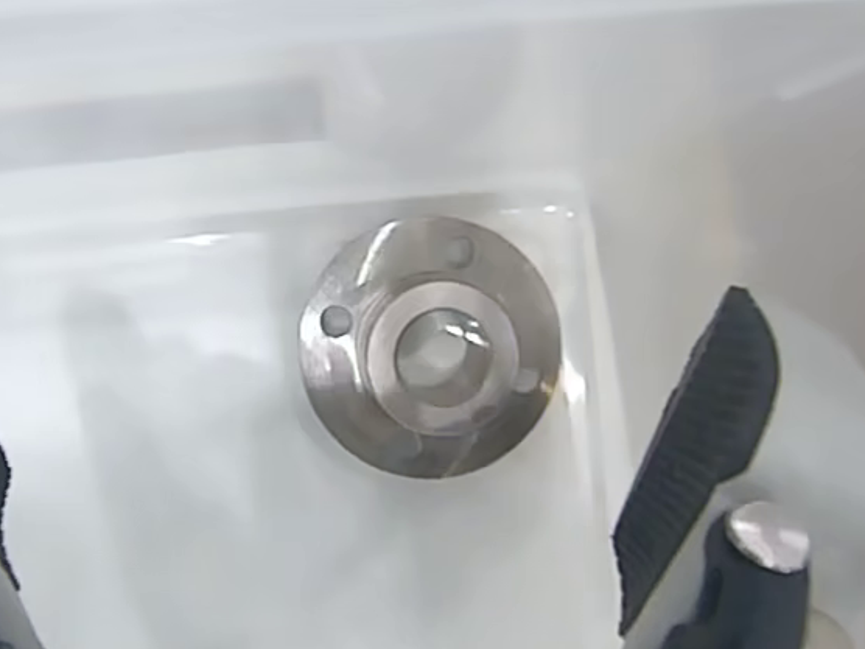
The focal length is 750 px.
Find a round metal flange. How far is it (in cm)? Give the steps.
Position in the image: (428, 327)
Opposite edges: (430, 217), (430, 477)
Size in the image = 477 - 217 = 260 px
Real size: about 5.9 cm
Depth = focal length * real size / size in the image = 750 * 5.9 / 260 = 17.0 cm
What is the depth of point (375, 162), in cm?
17.0
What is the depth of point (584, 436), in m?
0.175
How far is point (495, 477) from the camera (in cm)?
17.5
